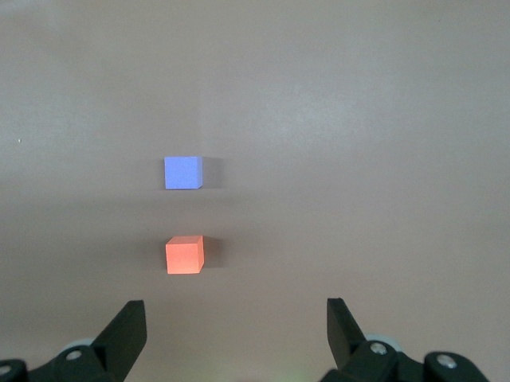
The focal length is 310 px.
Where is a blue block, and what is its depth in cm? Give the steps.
Pixel: (183, 170)
Opposite edges: (165, 173), (202, 173)
Size in the image = 202 - 165 = 37 px
Physical size: about 6.7 cm
Depth = focal length * physical size / size in the image = 310 * 6.7 / 37 = 56.1 cm
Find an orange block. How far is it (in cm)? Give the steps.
Pixel: (185, 250)
Opposite edges: (166, 254), (203, 254)
Size in the image = 203 - 166 = 37 px
Physical size: about 7.0 cm
Depth = focal length * physical size / size in the image = 310 * 7.0 / 37 = 58.6 cm
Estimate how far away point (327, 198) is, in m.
0.636
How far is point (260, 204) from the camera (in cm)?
63.9
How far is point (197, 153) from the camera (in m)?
0.624
